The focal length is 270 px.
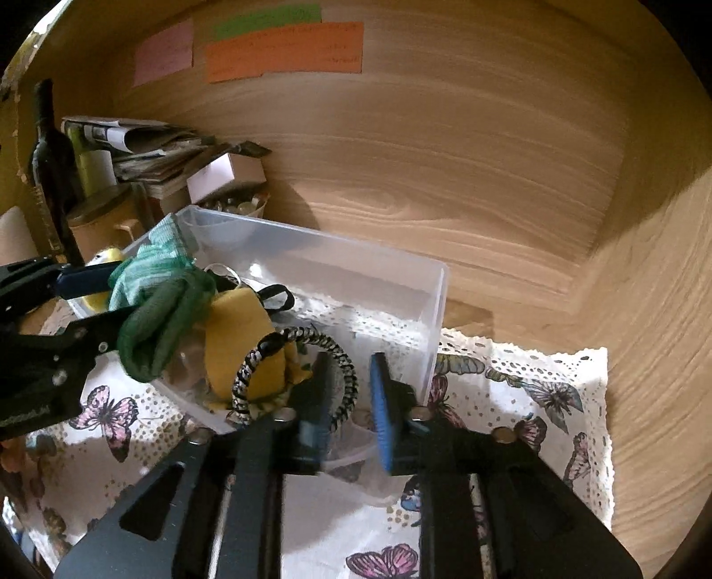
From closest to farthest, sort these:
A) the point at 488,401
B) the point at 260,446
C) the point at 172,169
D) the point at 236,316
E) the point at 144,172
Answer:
the point at 260,446 → the point at 236,316 → the point at 488,401 → the point at 144,172 → the point at 172,169

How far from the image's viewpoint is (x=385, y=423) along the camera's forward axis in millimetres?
78

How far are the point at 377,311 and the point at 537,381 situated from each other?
0.165 meters

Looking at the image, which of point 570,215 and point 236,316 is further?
point 570,215

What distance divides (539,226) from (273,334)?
0.311m

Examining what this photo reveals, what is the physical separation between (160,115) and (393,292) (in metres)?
0.433

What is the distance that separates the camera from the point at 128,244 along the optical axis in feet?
0.677

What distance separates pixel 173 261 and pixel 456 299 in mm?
261

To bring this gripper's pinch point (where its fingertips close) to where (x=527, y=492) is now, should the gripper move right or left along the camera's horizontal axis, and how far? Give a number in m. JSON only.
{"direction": "right", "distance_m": 0.044}

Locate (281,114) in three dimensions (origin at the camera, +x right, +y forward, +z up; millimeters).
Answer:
(-80, 264, 211)

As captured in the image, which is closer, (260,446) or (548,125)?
(260,446)

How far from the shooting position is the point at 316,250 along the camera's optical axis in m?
0.222

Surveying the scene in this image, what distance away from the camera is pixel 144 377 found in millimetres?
89

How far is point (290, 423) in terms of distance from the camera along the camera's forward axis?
74 millimetres

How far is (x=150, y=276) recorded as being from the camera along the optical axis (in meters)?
0.118

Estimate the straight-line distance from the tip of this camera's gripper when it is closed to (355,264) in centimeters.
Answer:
10.8

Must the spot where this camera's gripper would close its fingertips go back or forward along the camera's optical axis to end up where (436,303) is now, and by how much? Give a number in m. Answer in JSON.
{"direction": "forward", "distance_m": 0.031}

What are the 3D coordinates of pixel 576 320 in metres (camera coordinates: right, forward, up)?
(0.283, 0.256, -0.032)

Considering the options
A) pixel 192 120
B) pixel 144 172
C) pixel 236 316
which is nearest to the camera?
pixel 236 316

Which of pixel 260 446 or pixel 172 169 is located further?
pixel 172 169

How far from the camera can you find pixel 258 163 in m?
0.301

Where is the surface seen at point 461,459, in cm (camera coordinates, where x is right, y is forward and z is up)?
(3.1, 6.2, -4.6)

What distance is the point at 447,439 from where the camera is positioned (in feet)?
0.213

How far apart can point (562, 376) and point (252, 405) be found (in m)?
0.263

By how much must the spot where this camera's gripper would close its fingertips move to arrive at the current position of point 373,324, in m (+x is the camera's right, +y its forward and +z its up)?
(0.019, 0.111, 0.011)

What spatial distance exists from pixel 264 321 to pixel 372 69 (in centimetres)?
26.5

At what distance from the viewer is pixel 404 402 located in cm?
8.8
